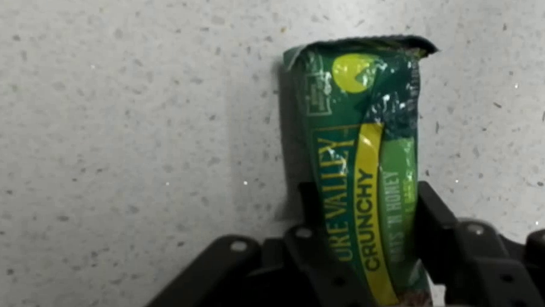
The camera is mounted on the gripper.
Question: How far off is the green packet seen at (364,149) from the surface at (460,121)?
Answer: about 2.2 in

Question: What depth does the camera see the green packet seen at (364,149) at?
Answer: about 5.7 in

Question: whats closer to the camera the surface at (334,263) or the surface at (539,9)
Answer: the surface at (334,263)

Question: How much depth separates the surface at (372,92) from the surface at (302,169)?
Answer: about 1.1 in

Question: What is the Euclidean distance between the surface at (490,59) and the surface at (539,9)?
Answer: about 1.1 in

